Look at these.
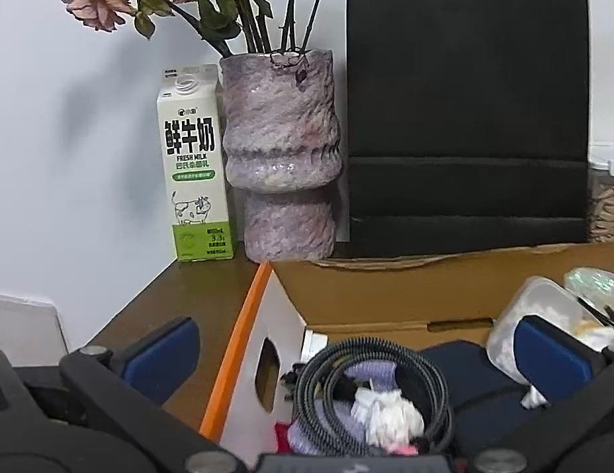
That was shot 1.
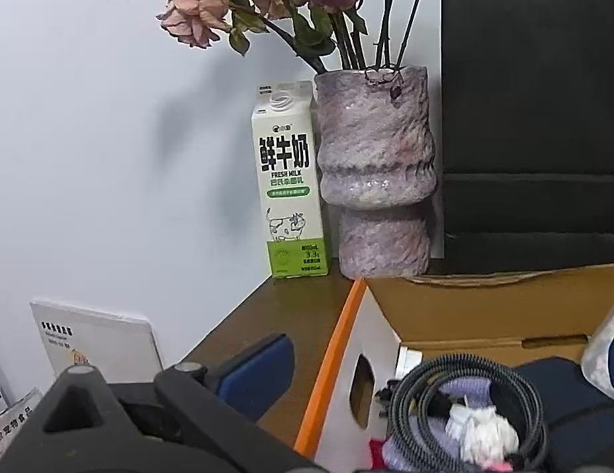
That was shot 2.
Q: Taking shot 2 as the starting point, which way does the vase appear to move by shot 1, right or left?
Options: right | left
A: left
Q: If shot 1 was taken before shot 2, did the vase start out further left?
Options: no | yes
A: yes
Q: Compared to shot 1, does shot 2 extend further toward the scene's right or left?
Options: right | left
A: left
